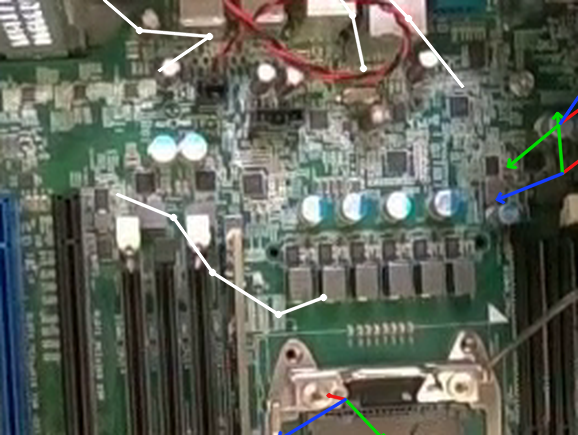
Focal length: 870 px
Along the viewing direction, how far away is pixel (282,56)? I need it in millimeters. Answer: 282 mm
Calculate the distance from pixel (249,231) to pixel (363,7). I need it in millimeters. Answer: 73 mm
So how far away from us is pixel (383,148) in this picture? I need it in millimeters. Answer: 287 mm
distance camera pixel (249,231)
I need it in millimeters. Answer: 276 mm
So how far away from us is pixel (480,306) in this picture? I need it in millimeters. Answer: 287 mm
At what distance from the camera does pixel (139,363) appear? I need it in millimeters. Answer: 263 mm
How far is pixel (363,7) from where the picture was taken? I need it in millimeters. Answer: 260 mm
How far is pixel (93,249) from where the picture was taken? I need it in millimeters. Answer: 266 mm
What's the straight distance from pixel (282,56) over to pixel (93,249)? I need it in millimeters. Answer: 84 mm
